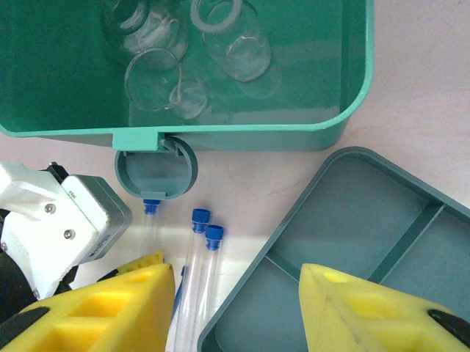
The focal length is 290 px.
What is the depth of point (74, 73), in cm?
23.7
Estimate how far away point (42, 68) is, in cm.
21.0
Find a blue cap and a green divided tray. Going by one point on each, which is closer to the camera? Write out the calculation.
Blue cap: pixel (214, 232), depth ≈ 25.1 cm
Green divided tray: pixel (366, 220), depth ≈ 22.2 cm
Comparison: 22.2 < 25.1
Closer to the camera: green divided tray
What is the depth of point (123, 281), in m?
0.077
